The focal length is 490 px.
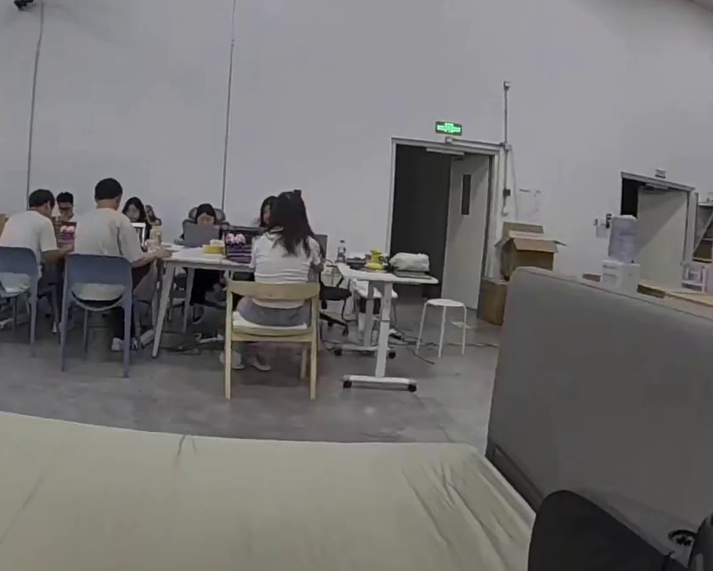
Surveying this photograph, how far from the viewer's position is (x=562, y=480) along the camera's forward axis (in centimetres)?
93.8

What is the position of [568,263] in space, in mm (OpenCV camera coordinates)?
(3080, -290, 6770)

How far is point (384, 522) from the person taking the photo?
94.2cm

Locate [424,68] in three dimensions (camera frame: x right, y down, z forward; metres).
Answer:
(0.958, -2.739, 5.913)

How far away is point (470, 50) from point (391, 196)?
7.435ft

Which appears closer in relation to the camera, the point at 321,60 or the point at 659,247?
the point at 321,60

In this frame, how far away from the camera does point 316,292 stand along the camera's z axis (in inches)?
111.15

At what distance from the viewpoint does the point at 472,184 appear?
263.76 inches

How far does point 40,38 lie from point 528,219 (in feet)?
22.62

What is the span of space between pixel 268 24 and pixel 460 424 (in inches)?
200.06

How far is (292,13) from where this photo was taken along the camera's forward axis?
5.46 meters

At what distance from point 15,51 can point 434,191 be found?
239.71 inches

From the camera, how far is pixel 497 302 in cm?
587.1

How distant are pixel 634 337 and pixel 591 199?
6768mm

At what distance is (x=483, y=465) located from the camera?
1.23 m

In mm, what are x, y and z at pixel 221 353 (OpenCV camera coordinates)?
(-1026, 527, 3642)

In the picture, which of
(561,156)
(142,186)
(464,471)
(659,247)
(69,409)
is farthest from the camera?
(659,247)

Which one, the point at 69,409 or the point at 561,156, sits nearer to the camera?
the point at 69,409

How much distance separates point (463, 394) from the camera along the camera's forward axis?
3282 millimetres

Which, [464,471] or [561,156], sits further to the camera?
[561,156]

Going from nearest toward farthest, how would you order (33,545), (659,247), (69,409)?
(33,545) < (69,409) < (659,247)

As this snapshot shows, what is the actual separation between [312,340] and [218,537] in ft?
6.91

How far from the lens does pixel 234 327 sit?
2.81 meters
